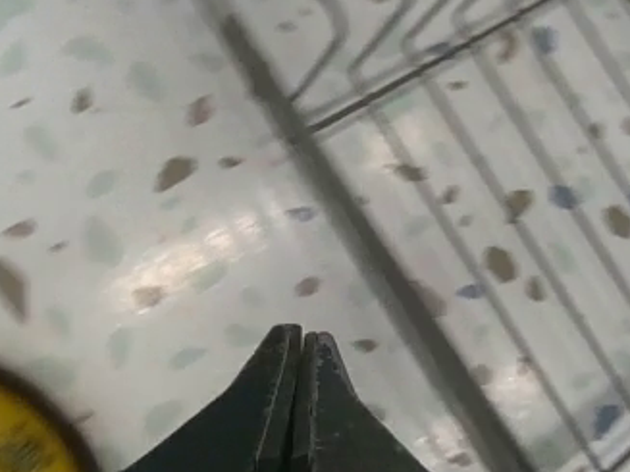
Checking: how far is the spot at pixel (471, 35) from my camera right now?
As far as I can tell, the spot at pixel (471, 35) is 365 mm from the camera.

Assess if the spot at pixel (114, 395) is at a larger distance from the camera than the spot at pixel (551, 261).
no

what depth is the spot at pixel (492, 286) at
The spot at pixel (492, 286) sits 345 mm from the camera.

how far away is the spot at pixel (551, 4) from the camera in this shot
The camera is separated from the spot at pixel (551, 4) by 380 mm.

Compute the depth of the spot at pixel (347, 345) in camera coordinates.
In this image, the depth of the spot at pixel (347, 345) is roughly 323 mm.

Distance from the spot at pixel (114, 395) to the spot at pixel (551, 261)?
The direct distance between the spot at pixel (551, 261) and the spot at pixel (114, 395) works out to 206 mm.

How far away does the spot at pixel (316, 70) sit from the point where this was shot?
The range from the camera to the spot at pixel (316, 70) is 341 mm.

